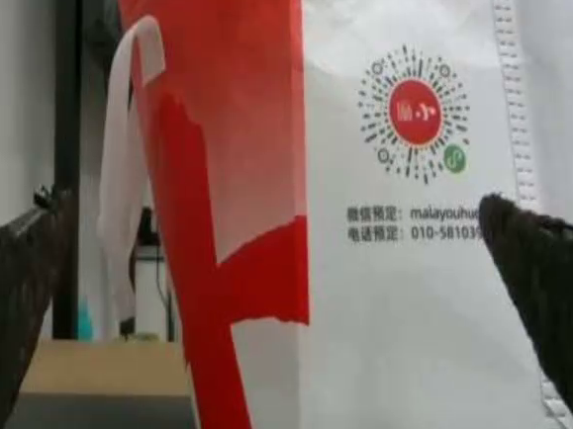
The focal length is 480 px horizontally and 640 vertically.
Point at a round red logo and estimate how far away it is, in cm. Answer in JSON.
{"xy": [416, 113], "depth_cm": 20.4}
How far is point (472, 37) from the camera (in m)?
0.21
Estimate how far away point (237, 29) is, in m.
0.23
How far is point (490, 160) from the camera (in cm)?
20.1
